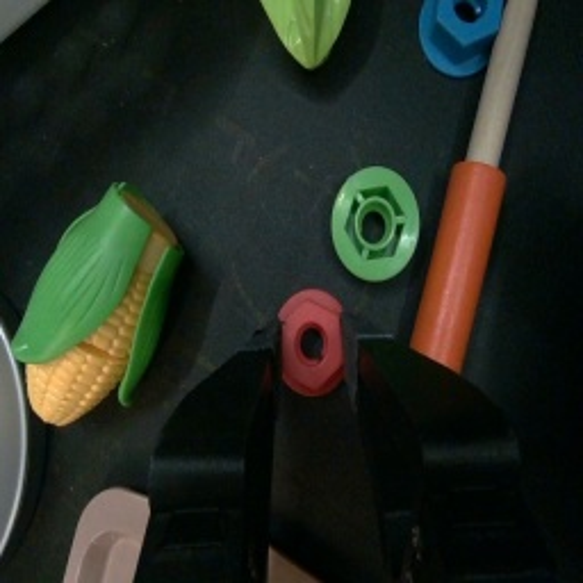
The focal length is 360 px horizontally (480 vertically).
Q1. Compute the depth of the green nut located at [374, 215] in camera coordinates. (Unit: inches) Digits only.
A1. 5.6

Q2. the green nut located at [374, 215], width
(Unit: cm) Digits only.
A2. 3.1

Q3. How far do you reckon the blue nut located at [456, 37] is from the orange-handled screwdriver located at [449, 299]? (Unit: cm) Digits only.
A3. 7.6

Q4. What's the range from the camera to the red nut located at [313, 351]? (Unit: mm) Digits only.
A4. 147

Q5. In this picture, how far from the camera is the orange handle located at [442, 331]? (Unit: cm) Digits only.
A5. 13.0

